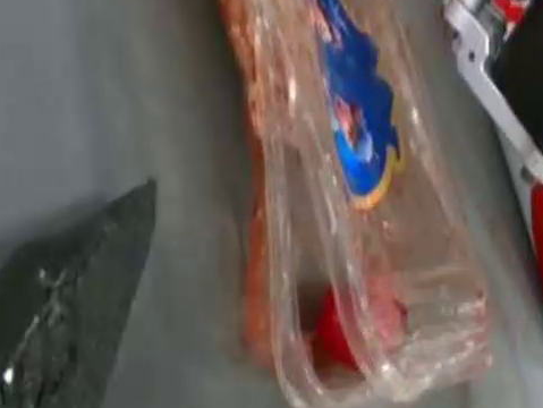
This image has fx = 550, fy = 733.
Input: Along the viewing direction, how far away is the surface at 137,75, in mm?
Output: 149mm.
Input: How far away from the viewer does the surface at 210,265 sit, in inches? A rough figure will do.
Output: 6in.
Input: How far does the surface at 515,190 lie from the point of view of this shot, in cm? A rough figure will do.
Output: 39cm.
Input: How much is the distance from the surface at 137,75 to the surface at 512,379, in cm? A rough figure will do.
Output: 22cm.
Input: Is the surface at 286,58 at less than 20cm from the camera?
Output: Yes.
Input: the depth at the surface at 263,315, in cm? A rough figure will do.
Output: 14cm.
